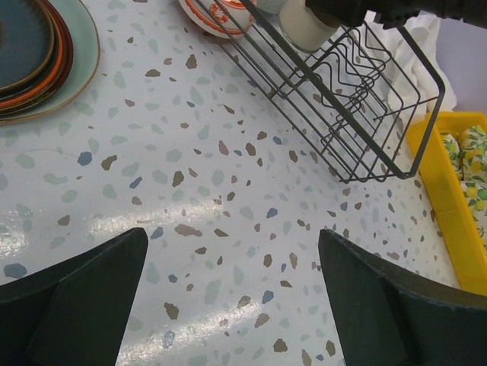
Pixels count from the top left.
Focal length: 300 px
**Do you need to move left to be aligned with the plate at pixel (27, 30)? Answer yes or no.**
Yes

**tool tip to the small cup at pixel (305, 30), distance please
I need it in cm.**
31.4 centimeters

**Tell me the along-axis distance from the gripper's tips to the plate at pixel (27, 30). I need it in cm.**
19.6 centimeters

